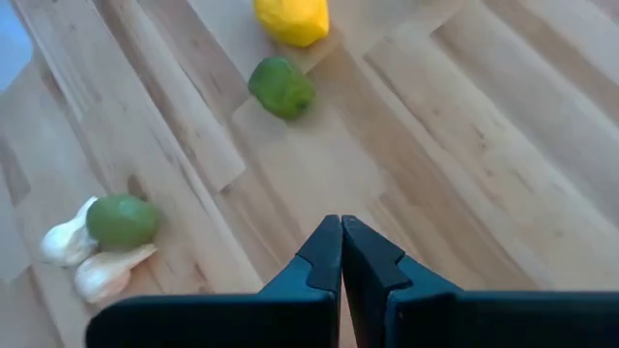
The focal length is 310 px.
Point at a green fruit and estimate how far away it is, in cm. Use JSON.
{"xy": [280, 86], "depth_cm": 22.6}
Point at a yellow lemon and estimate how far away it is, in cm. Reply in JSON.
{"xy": [293, 19], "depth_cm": 22.8}
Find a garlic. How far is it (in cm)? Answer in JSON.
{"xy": [103, 272], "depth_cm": 26.7}
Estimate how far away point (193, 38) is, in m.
0.301
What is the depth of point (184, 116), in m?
0.296
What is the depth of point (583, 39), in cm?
20.8
